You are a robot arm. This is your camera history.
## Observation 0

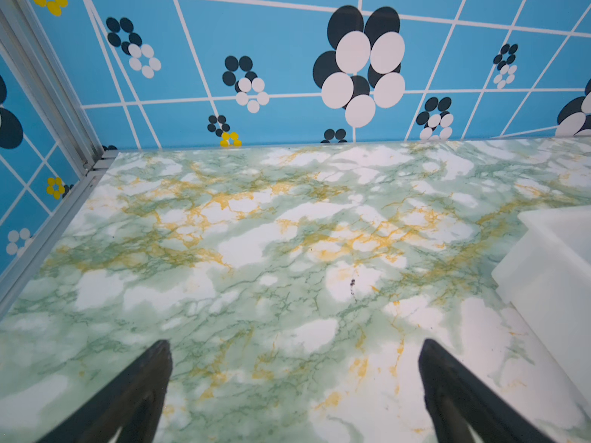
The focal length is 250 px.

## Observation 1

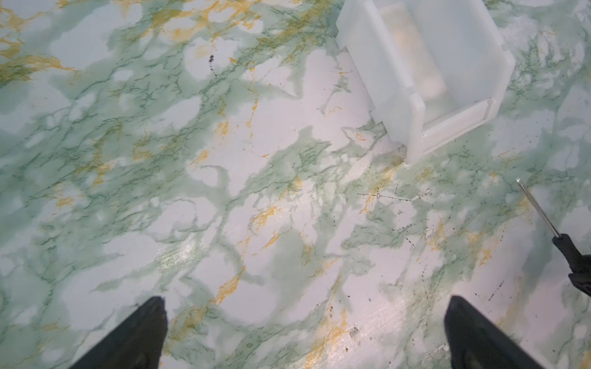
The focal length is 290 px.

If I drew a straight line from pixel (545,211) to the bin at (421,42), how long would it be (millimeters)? 236mm
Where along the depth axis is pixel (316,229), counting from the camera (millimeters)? 293mm
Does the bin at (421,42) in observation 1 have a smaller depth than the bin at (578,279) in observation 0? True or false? false
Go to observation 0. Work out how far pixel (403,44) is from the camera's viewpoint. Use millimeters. 375mm
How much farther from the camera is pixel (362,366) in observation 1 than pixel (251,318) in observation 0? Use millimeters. 60mm
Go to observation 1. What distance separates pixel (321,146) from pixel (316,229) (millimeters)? 80mm
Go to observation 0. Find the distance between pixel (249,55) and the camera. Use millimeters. 354mm
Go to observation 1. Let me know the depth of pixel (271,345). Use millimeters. 279mm
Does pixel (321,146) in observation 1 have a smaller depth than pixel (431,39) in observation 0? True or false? true
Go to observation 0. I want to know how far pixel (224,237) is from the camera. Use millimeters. 287mm
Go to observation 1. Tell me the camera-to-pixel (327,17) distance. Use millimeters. 313mm
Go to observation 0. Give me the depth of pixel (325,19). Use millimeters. 339mm
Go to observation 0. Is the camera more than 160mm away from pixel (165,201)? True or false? true
